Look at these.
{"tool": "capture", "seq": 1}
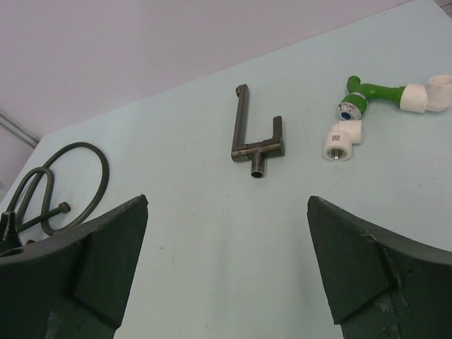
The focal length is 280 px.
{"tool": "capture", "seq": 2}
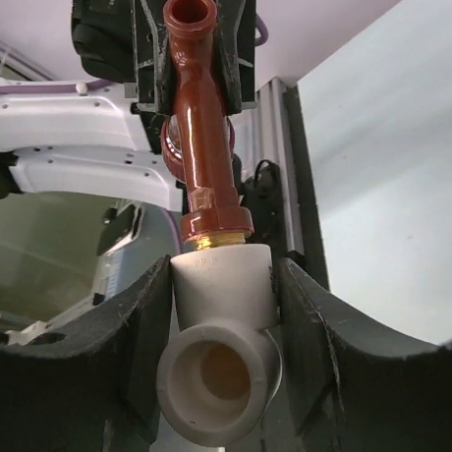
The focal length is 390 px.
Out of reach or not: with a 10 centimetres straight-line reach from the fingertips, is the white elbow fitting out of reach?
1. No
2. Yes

1.

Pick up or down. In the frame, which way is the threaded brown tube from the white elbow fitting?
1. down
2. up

2.

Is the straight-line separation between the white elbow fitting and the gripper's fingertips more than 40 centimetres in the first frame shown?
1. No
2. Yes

1.

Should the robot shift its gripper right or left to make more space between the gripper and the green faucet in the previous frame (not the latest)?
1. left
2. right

1.

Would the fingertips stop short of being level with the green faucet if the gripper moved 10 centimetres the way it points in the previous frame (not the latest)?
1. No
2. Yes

2.

